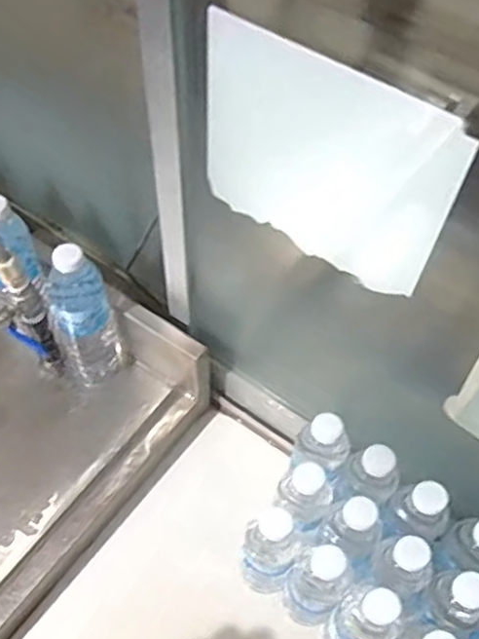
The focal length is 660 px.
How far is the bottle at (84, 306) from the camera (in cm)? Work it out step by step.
Edge pixels: (57, 244), (107, 379)
Physical span ≈ 17.2 cm
Span in pixels = sqrt((107 - 57)^2 + (379 - 244)^2) = 144 px
Distance = focal length * physical span / span in pixels = 660 * 17.2 / 144 = 78.8 cm
